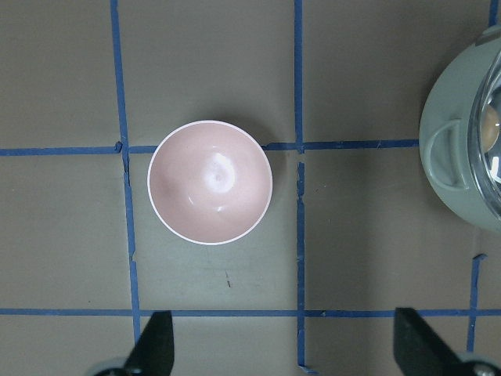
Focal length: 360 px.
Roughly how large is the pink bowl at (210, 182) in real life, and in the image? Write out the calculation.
Real size ≈ 14.7 cm
Opposite edges: (147, 182), (272, 182)
Size in pixels = 272 − 147 = 125 px
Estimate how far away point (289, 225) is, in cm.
50.1
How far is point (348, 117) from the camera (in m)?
0.477
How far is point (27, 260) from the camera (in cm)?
52.9
